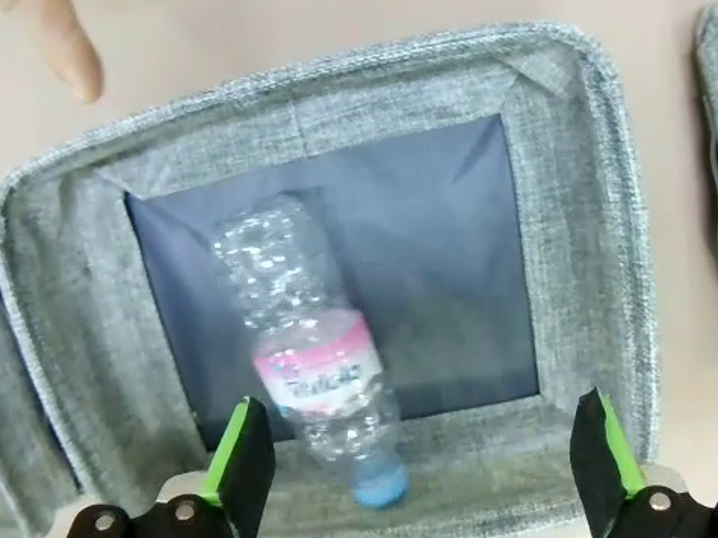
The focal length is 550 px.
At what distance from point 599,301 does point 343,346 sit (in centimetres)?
12.6

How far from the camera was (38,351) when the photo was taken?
237 mm

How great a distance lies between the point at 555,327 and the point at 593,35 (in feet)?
0.51

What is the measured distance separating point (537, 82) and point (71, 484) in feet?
1.24

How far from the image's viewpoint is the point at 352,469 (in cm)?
27.6

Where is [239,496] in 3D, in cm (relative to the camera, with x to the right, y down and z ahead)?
(-2.7, 5.1, 11.4)

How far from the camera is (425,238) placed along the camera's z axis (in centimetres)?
27.9

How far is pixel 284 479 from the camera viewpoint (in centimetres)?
31.6

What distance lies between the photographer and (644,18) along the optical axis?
0.799ft

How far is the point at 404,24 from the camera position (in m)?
0.26

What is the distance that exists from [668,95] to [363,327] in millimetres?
203

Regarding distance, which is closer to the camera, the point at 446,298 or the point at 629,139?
the point at 629,139

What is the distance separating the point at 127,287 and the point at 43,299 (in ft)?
0.19

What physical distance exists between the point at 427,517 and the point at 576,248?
0.16 metres

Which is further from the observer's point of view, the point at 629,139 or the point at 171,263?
the point at 171,263

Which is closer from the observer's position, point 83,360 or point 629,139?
point 629,139

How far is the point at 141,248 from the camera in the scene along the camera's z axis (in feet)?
0.97

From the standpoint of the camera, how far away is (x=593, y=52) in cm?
18.3

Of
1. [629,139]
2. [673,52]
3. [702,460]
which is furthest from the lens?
[702,460]

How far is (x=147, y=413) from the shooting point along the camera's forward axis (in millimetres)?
309

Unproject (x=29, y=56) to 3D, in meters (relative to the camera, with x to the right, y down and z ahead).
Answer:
(-0.210, -0.134, 0.286)

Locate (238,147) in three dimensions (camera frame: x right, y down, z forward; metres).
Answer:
(-0.062, -0.062, 0.273)

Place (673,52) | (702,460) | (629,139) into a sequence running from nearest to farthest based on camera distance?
1. (629,139)
2. (673,52)
3. (702,460)
